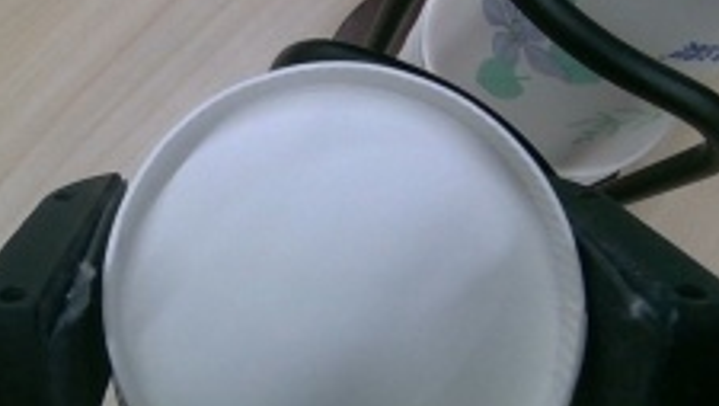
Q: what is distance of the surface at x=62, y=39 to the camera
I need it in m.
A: 0.238 metres
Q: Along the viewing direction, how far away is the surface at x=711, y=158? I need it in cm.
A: 13.4 centimetres
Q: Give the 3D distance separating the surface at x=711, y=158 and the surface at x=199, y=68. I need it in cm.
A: 16.8 centimetres
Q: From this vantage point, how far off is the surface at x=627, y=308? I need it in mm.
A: 80 millimetres
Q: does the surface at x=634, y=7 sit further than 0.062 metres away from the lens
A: yes
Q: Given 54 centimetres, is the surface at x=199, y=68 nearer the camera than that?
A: yes
